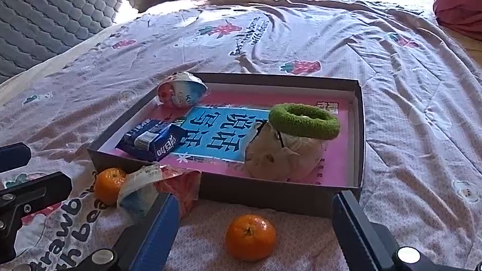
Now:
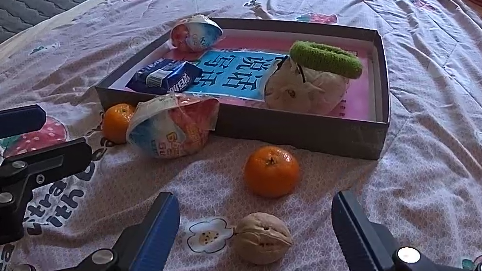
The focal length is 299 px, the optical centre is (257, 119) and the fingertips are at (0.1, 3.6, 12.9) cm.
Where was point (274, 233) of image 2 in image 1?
out of view
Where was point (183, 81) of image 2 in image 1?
[170, 143]
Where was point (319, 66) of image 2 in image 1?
[296, 132]
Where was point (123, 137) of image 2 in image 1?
[114, 201]
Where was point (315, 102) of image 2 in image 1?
[293, 165]
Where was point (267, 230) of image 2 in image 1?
out of view
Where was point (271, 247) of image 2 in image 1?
out of view
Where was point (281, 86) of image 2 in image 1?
[260, 152]
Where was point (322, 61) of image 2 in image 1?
[298, 128]
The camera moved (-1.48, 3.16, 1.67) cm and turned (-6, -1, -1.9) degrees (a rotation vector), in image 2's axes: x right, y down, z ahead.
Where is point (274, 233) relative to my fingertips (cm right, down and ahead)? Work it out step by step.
Same point in image 1: out of view, so can't triangulate
Depth by eye: about 16.8 cm
Right of the camera: about 1.0 cm
Down from the camera: about 6.8 cm
Offset = (right, down, depth) - fingertips = (1.0, 6.8, 16.8) - (0.1, 3.6, 12.9) = (0.9, 3.2, 3.9) cm
Would closing now pinch that exact spot? no
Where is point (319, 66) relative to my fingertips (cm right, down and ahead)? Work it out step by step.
Same point in image 1: (296, 132)
Lens distortion: small
With the camera's turn undone = (296, 132) rotated by (6, 1, 1.9) degrees = (301, 102)
Parallax in y = 102 - 66 = 36 px
Pixels from centre = 102 - 119 = -17 px
Depth = (focal length * move down - pixels from centre * move ahead) / parallax = (299 * 3.16 - (-17) * 1.67) / 36 = (944.84 - (-28.39)) / 36 = 973.23 / 36 = 27.0 cm
Right of the camera: about 5.8 cm
Down from the camera: about -4.9 cm
Offset = (right, down, depth) - fingertips = (5.8, -4.9, 27.0) - (0.1, 3.6, 12.9) = (5.7, -8.5, 14.1) cm
Would closing now pinch that exact spot? no
